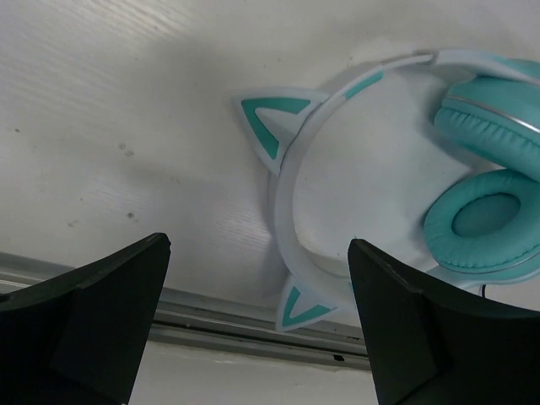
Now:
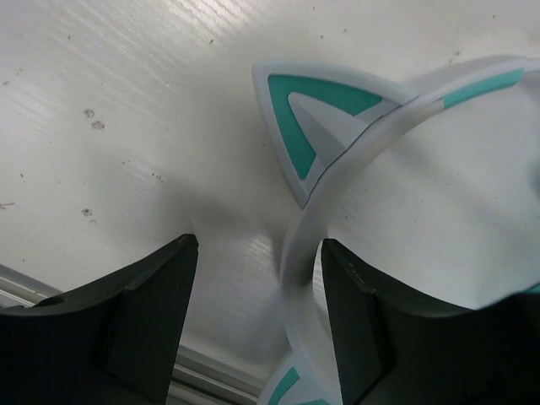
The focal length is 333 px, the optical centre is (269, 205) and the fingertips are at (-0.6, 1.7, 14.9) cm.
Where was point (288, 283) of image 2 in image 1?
[280, 233]
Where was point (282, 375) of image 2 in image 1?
[288, 295]
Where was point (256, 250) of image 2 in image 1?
[251, 214]
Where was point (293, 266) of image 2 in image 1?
[279, 218]
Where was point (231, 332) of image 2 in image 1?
[244, 277]
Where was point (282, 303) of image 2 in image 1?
[277, 245]
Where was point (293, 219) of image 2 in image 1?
[272, 186]
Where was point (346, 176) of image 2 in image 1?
[300, 152]
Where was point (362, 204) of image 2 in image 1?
[314, 167]
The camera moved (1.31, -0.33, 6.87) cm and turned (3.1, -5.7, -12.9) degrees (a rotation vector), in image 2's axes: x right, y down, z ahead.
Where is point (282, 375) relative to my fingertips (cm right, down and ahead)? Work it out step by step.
In image 1: (288, 295)
Lens distortion: small
With the camera's turn undone = (288, 295) rotated by (-3.1, 5.7, 12.9) degrees = (299, 321)
Shift in y = 321 - 375 = -54 px
Pixels from centre = 321 - 205 = 116 px
Depth = (focal length * move down - pixels from centre * move ahead) / shift = (333 * (-0.33) - 116 * 6.87) / (-54) = (-109.89 - 796.92) / (-54) = -906.81 / (-54) = 16.8 cm
Right of the camera = (x - centre x) * depth / focal length = (282 - 269) * 16.8 / 333 = 0.7 cm
Down from the camera = (y - centre y) * depth / focal length = (375 - 205) * 16.8 / 333 = 8.6 cm
Offset = (right, down, depth) - fingertips = (0.7, 8.6, 16.8) - (-0.6, 1.7, 14.9) = (1.3, 6.9, 1.9) cm
Is that point where the fingertips would close? no
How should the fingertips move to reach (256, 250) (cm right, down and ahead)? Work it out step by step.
In image 1: (251, 214)
Lens distortion: small
With the camera's turn undone = (251, 214) rotated by (-3.1, 5.7, 12.9) degrees = (280, 231)
Shift in x = 280 - 256 = 24 px
Pixels from centre = 280 - 269 = 11 px
Depth = (focal length * move right - pixels from centre * move ahead) / shift = (333 * 1.31 - 11 * 6.87) / 24 = (436.23 - 75.57) / 24 = 360.66 / 24 = 15.0 cm
Right of the camera = (x - centre x) * depth / focal length = (256 - 269) * 15.0 / 333 = -0.6 cm
Down from the camera = (y - centre y) * depth / focal length = (250 - 205) * 15.0 / 333 = 2.0 cm
Offset = (right, down, depth) - fingertips = (-0.6, 2.0, 15.0) - (-0.6, 1.7, 14.9) = (0.0, 0.3, 0.1) cm
Is that point where the fingertips would close? yes
